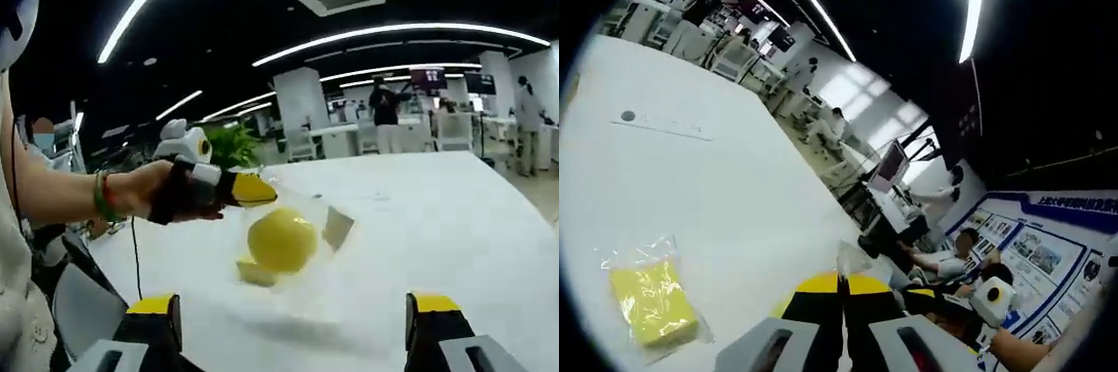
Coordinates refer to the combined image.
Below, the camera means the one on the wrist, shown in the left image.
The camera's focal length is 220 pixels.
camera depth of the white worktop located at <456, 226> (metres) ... 0.372
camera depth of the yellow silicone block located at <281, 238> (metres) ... 0.233
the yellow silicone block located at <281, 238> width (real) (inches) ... 2.8
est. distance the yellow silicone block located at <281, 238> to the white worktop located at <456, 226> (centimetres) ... 39.3
